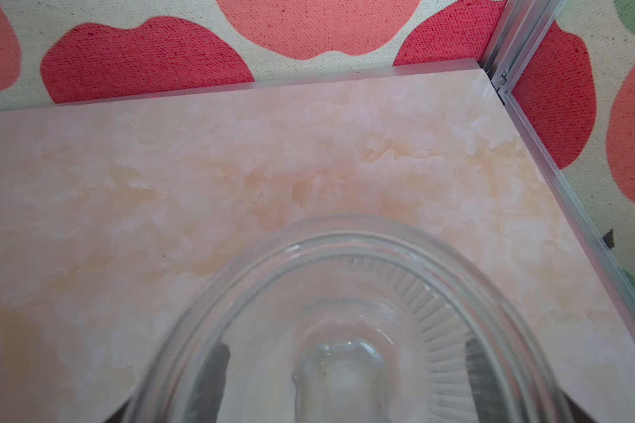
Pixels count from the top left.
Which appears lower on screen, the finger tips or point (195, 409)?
point (195, 409)
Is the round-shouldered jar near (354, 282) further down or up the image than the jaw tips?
up
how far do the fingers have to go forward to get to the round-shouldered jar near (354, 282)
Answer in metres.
0.080
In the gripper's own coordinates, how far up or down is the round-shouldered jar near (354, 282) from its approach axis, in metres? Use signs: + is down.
0.059
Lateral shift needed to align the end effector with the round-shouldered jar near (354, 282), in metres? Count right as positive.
0.006
